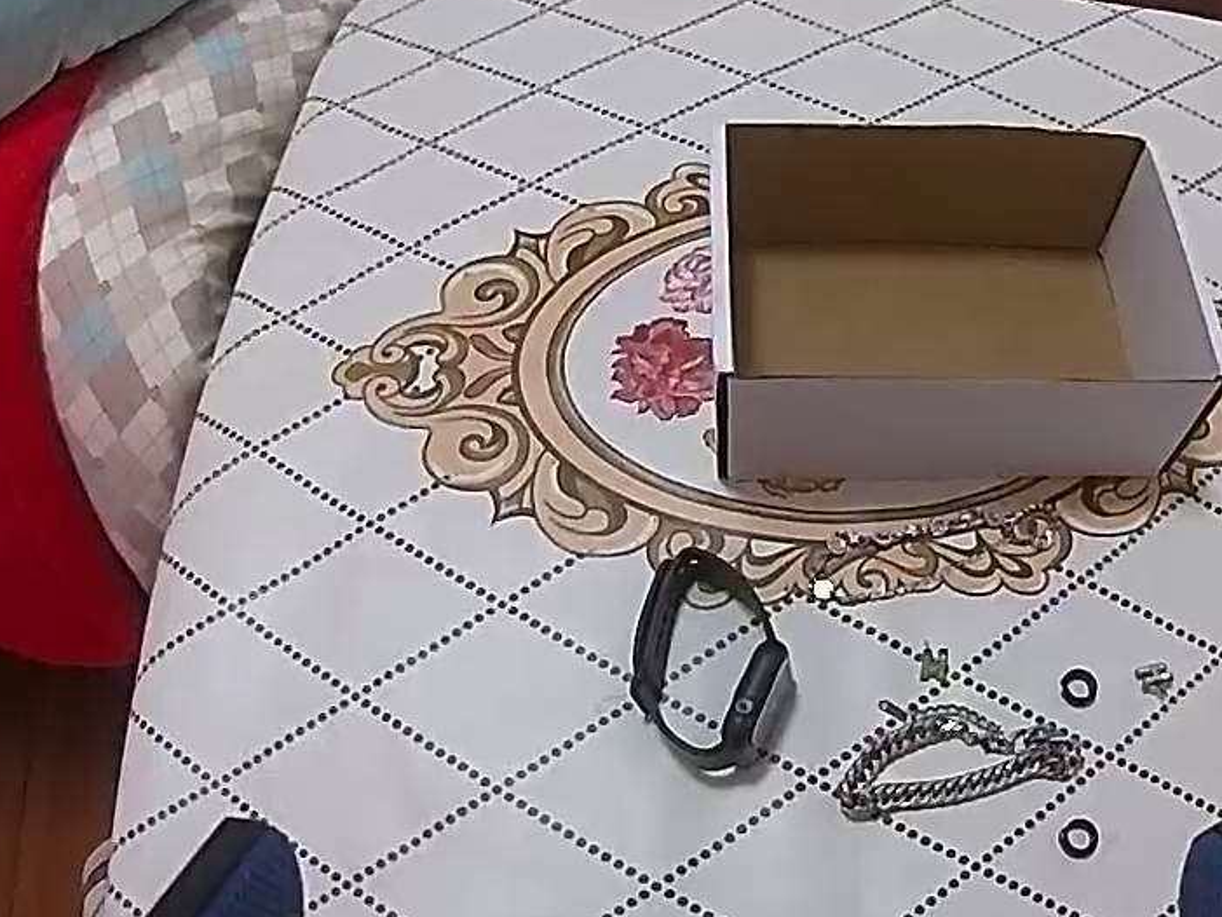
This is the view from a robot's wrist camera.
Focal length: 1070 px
1. Which image direction, right or left, takes a centred tool away from the cardboard box at (933, 302)?
Options: right | left
left
2. Which vertical edge of the picture, right or left, is nearest to the cardboard box at (933, 302)?
Options: left | right
right
